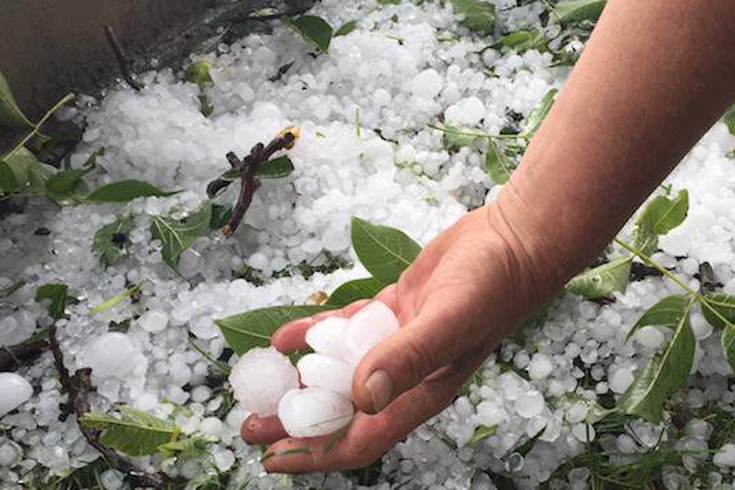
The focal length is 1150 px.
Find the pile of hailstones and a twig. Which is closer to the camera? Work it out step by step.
Pile of hailstones: at (313, 374), depth ~ 54.6 cm
Twig: at (81, 409), depth ~ 61.1 cm
Comparison: 54.6 < 61.1
Closer: pile of hailstones
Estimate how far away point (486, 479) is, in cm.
59.3
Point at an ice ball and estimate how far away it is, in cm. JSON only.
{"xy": [314, 412], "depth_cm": 54.4}
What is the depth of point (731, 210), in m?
0.691
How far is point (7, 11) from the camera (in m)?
0.705
